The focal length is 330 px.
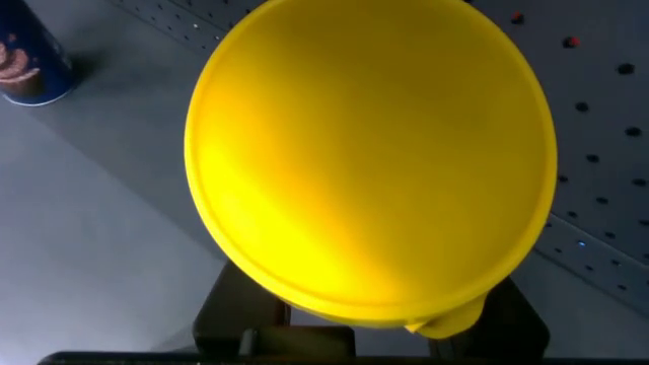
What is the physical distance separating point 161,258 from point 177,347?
0.217ft

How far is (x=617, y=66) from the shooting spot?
0.146 m

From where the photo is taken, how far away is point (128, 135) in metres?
0.309

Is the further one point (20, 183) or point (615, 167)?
point (20, 183)

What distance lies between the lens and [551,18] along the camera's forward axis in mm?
147

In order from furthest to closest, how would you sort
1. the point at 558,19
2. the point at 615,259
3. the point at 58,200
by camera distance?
the point at 58,200 > the point at 615,259 > the point at 558,19

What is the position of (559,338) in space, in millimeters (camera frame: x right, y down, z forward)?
(176, 113, 245)

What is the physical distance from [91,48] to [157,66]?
0.079 meters

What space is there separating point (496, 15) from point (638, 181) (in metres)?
0.121

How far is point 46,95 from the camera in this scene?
1.025ft

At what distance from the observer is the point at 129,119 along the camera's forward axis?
1.044ft

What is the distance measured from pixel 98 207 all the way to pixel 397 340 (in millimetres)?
256

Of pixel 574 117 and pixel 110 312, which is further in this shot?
pixel 110 312

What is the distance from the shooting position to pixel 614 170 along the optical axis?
18.1 cm

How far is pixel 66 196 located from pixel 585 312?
0.423 meters

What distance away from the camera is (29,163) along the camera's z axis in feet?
0.954

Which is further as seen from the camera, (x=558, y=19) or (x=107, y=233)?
(x=107, y=233)

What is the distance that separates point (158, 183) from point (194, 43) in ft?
0.513

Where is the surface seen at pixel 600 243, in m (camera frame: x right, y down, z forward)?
(0.188, 0.039, 0.222)

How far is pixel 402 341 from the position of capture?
0.776 feet

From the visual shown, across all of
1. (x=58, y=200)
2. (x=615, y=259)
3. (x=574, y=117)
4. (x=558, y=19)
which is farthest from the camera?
(x=58, y=200)

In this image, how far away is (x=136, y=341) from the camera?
0.227 metres

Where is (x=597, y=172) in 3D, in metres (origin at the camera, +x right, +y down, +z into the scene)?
(0.157, -0.007, 0.187)
